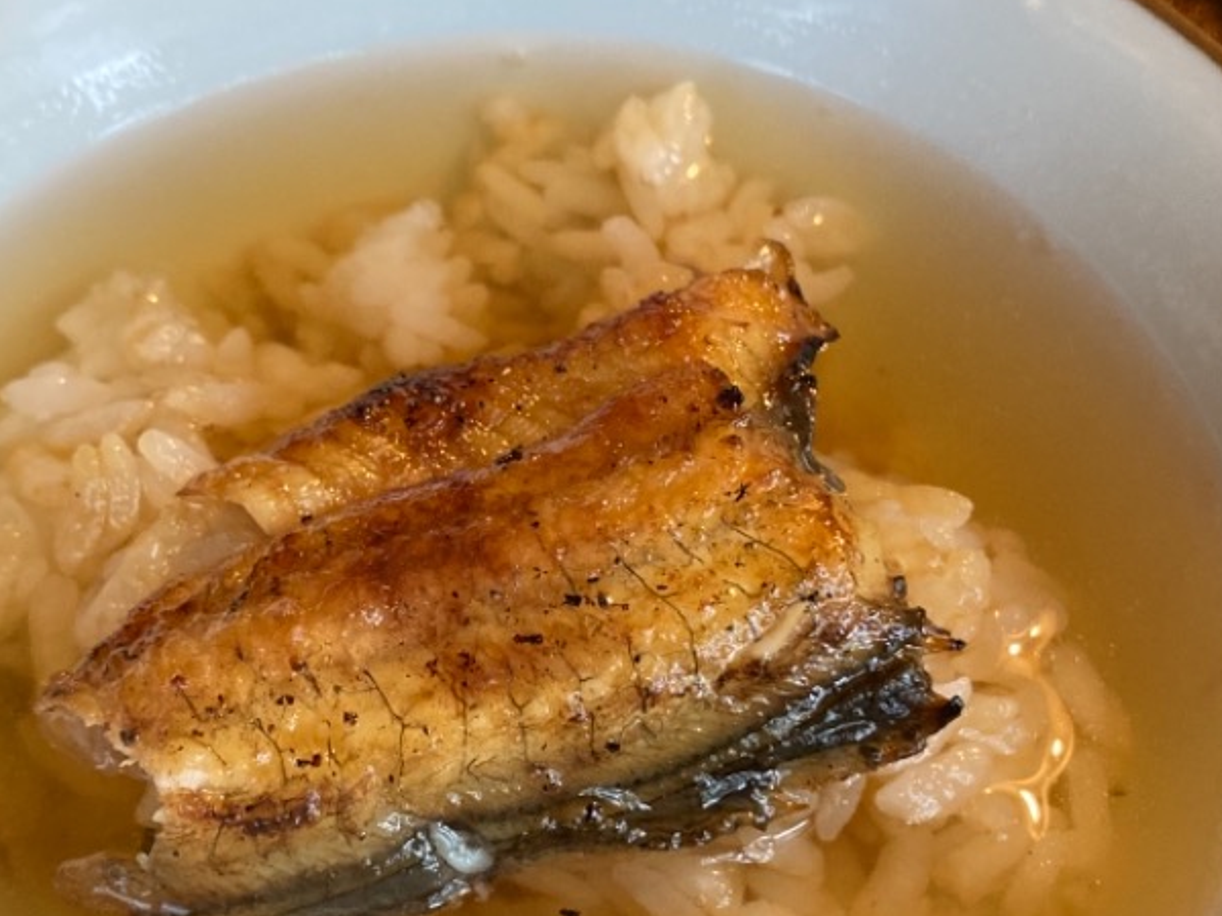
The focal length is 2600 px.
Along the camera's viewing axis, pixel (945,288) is 20 centimetres out.
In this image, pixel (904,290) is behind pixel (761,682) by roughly 4 centimetres.
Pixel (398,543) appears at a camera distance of 16 centimetres.
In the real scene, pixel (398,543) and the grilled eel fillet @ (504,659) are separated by 1 centimetre, point to point.
